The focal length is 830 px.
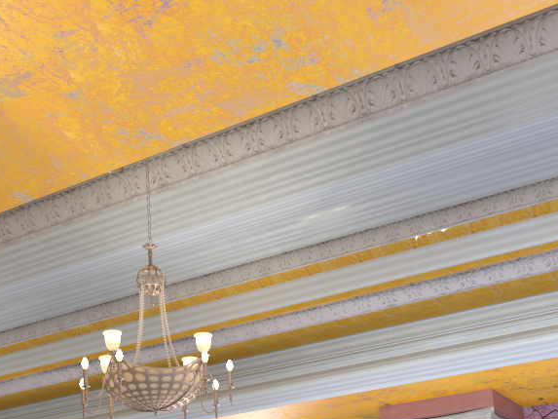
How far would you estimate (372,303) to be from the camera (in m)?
6.64

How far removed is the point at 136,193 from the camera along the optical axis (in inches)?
269

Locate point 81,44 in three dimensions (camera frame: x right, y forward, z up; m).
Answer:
(-0.56, 2.62, 0.44)

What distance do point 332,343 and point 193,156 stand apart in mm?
2019

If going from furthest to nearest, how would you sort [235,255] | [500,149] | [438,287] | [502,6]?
[235,255]
[438,287]
[500,149]
[502,6]

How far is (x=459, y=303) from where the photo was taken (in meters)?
6.62

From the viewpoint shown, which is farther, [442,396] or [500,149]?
[442,396]

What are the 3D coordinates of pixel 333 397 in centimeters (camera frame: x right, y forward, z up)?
(46, 695, -154)

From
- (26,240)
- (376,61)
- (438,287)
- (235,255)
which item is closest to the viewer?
(376,61)

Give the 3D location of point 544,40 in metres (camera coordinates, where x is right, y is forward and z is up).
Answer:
(1.59, 5.45, 0.96)

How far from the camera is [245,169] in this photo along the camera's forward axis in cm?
642

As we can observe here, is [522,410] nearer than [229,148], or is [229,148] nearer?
[229,148]

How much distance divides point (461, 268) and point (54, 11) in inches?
169

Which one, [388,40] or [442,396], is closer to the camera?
[388,40]

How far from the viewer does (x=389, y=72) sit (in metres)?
5.86

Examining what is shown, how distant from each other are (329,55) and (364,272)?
154 inches

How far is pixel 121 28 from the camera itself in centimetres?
257

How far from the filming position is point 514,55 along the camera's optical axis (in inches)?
218

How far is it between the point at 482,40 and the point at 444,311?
214cm

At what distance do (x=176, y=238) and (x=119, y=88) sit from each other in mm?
4098

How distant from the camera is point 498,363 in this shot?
6.30 m

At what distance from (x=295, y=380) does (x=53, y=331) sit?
235cm

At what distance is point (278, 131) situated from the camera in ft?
20.5
